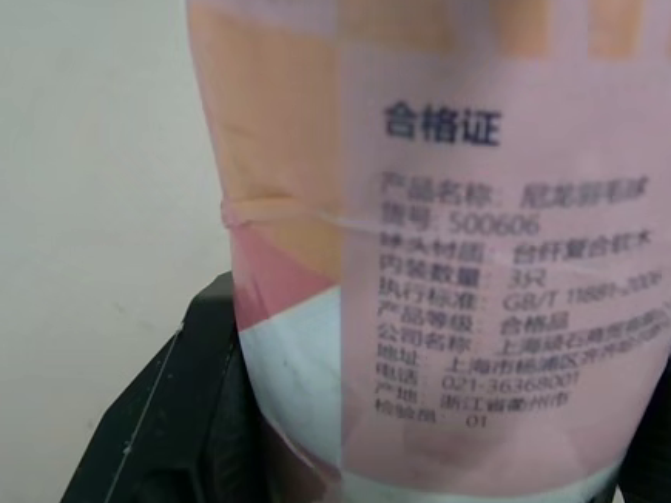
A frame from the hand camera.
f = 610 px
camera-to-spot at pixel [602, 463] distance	2.4 inches
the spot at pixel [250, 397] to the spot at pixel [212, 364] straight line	0.3 inches
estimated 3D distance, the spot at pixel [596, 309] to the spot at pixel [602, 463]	0.8 inches
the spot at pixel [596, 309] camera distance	2.0 inches
